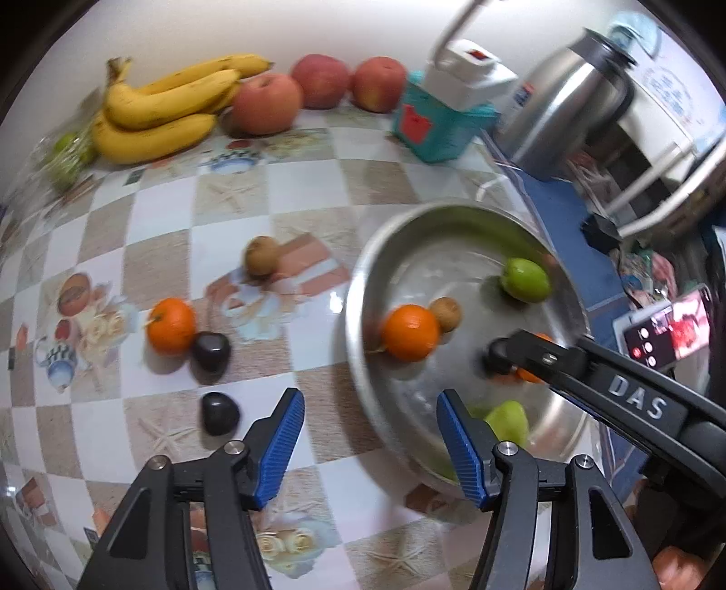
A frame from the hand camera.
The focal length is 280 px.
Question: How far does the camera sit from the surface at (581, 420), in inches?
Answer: 6.9 in

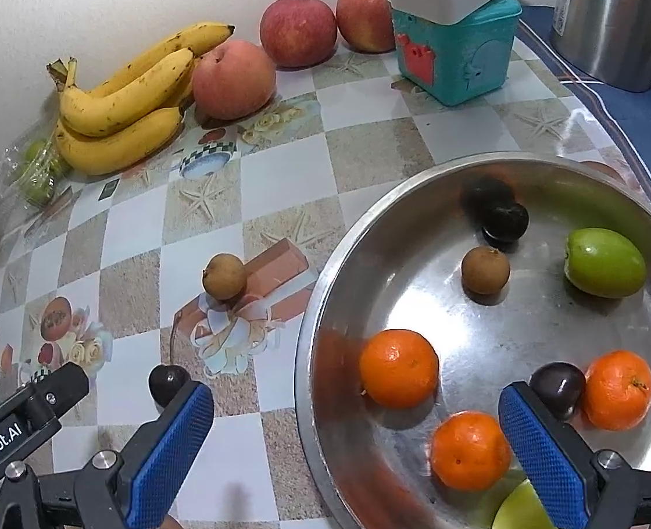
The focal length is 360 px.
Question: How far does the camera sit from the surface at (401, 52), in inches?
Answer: 9.5 in

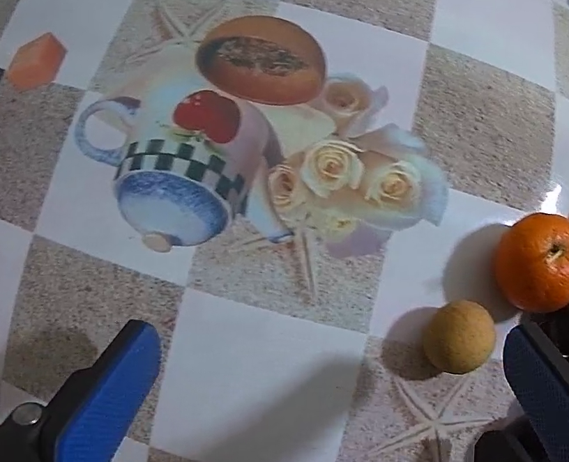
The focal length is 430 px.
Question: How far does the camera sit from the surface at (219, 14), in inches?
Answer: 6.5 in

